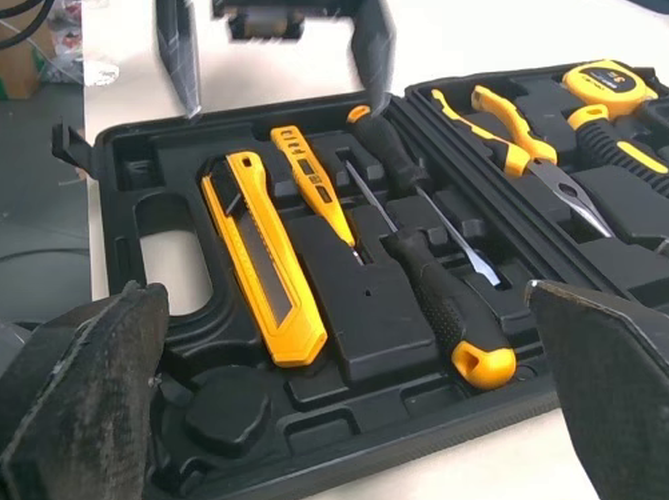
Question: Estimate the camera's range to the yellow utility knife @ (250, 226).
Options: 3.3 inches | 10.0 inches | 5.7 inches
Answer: 10.0 inches

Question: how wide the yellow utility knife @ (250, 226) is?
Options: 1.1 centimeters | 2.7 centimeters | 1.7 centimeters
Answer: 2.7 centimeters

